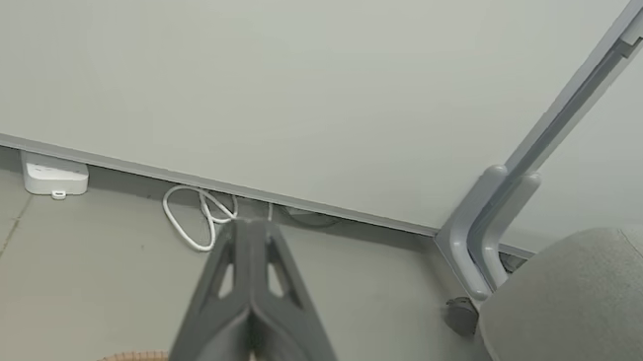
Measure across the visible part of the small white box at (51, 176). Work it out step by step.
Physical size ≈ 9.7 cm
Endpoints: (23, 170), (87, 185)
Size in the image = √((87 - 23)² + (185 - 170)²) = 66 px
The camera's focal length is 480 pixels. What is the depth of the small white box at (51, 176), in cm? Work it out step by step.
Distance = focal length · physical size / size in the image = 480 · 9.7 / 66 = 70.5 cm
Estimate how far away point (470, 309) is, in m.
0.833
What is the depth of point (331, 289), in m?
0.813
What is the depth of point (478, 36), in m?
0.686
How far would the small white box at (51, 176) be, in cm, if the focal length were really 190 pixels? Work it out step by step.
Distance = focal length · physical size / size in the image = 190 · 9.7 / 66 = 27.9 cm
